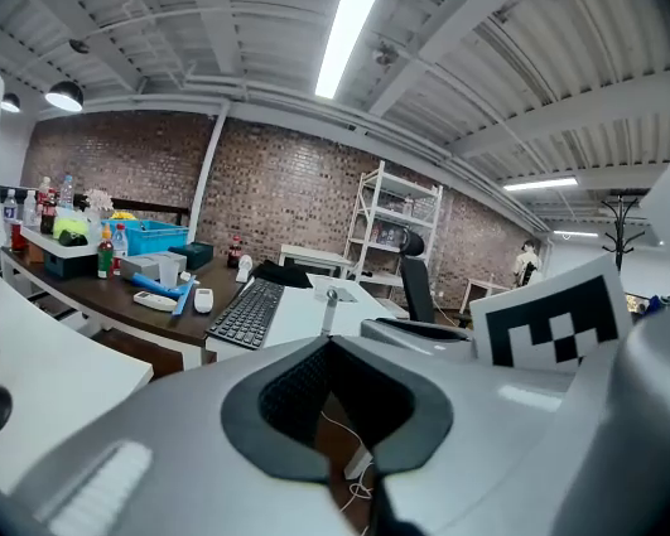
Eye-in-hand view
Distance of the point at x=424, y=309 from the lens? Roughly 117 cm from the viewpoint.
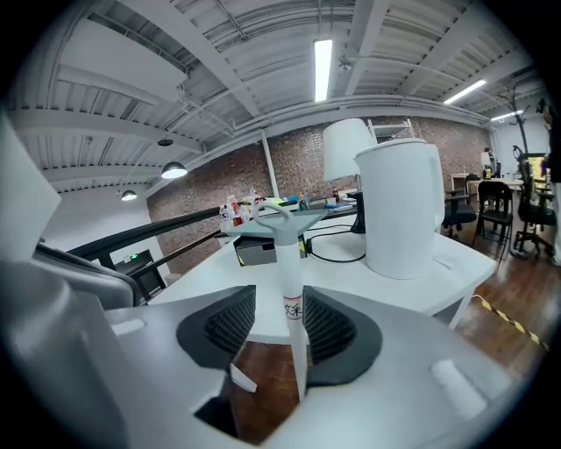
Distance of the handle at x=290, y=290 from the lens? Roughly 11 cm from the viewpoint.
